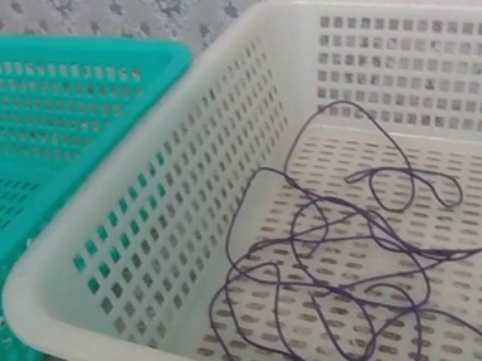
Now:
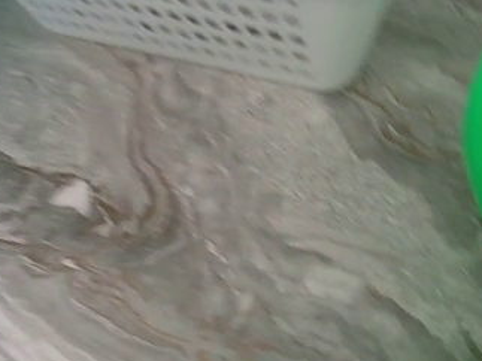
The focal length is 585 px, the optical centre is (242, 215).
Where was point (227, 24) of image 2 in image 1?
out of view
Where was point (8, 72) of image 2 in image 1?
out of view
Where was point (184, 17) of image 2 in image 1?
out of view
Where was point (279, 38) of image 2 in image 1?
out of view
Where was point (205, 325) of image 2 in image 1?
out of view
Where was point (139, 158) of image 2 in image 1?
out of view
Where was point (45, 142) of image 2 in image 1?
out of view
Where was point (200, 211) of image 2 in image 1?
out of view
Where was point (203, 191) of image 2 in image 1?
out of view
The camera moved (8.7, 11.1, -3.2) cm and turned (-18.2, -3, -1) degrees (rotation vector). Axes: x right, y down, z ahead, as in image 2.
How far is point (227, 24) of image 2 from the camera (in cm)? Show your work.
In image 1: out of view, so can't triangulate
Estimated depth ≈ 26.3 cm
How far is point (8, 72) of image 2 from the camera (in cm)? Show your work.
In image 1: out of view, so can't triangulate
Estimated depth ≈ 34.2 cm
